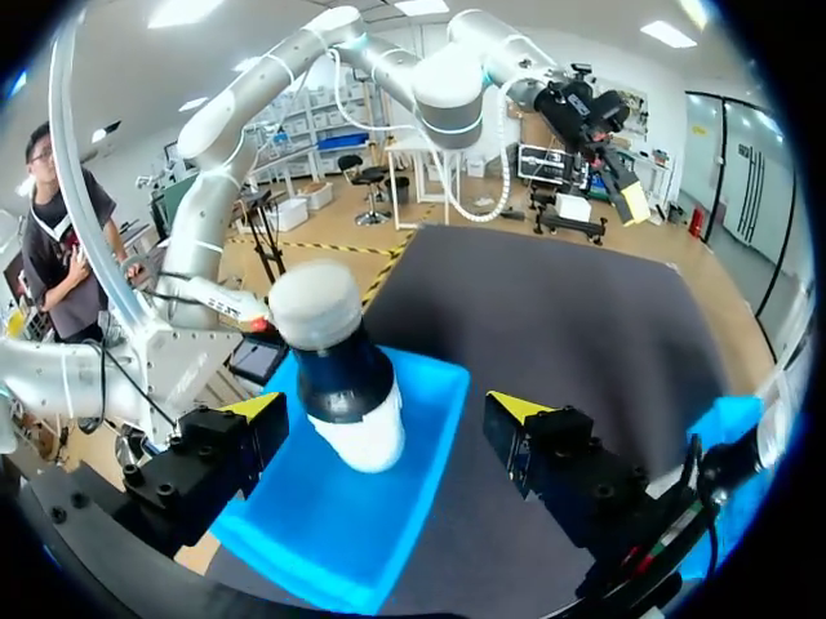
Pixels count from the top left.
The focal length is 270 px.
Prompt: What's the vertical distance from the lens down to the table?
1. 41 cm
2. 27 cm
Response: 2

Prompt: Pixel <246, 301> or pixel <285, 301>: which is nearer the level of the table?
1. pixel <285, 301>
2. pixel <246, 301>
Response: 2

